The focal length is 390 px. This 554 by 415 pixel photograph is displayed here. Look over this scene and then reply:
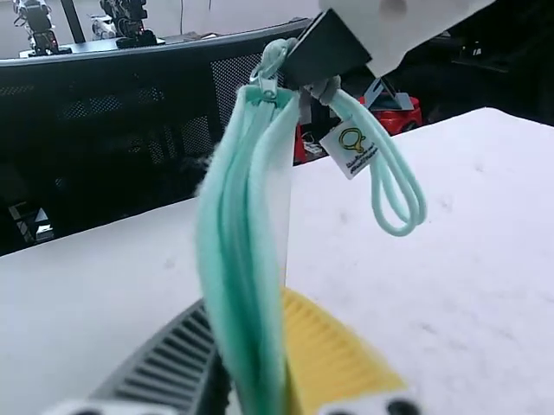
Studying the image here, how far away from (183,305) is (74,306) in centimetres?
10.7

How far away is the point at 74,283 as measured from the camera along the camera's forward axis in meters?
0.399

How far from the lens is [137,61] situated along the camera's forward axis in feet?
1.572

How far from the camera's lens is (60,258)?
43.5 centimetres

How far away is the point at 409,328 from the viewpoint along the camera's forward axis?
0.308 metres

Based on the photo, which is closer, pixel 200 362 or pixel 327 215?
pixel 200 362

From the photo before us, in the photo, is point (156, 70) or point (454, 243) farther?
point (156, 70)

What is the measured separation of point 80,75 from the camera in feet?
1.518

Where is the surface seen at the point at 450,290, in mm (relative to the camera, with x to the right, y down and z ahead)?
(150, 71, 339)

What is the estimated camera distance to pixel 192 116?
0.597 meters

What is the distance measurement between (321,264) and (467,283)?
0.426 feet

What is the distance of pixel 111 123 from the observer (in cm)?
54.4

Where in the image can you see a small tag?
[350,148]

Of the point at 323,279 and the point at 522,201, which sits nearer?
the point at 323,279

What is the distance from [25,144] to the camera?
0.526 metres

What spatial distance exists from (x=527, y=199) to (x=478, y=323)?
8.08 inches

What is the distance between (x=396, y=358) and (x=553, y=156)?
0.391 metres

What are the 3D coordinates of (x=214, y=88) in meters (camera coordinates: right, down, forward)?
(-0.093, -0.177, 0.581)

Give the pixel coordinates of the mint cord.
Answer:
(394, 185)
